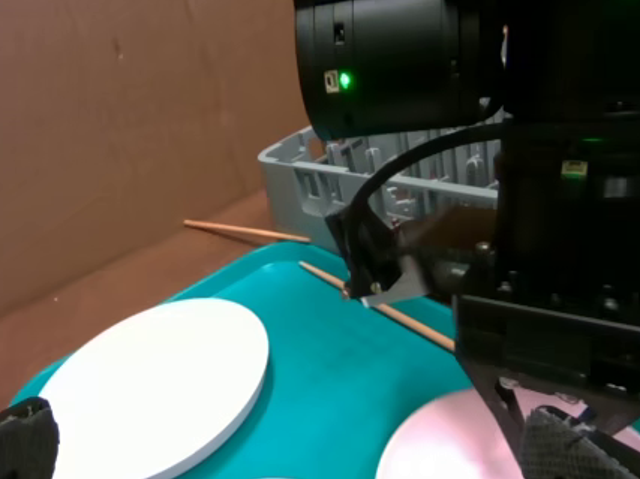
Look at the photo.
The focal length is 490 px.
From the lens, the spot at (337, 30) is about 0.159 metres away.
Looking at the spot at (243, 35) and the spot at (305, 17), what sits nearer the lens is the spot at (305, 17).
The camera is separated from the spot at (107, 394) by 0.361 metres.
